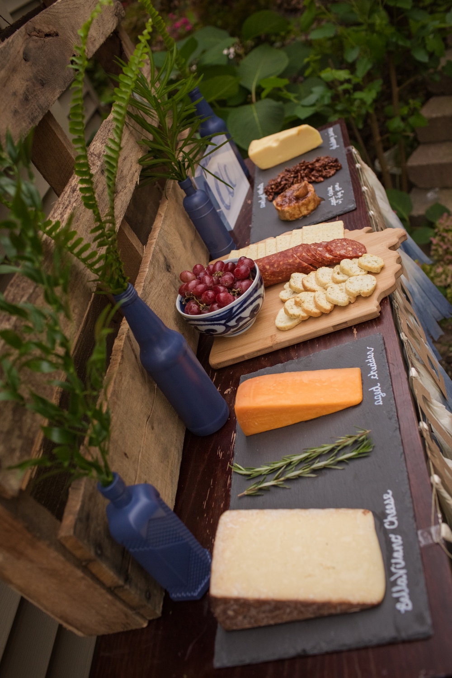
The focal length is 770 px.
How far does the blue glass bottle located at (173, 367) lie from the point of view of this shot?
about 88.6 centimeters

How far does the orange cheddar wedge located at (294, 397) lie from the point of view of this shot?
about 88.1 centimeters

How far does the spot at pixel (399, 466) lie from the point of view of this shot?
about 79.4 centimeters

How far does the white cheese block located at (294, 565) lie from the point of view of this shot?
about 74.9 centimeters

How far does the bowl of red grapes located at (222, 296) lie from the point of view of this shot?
about 100.6 centimeters

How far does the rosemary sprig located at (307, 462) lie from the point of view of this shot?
about 85.1 centimeters

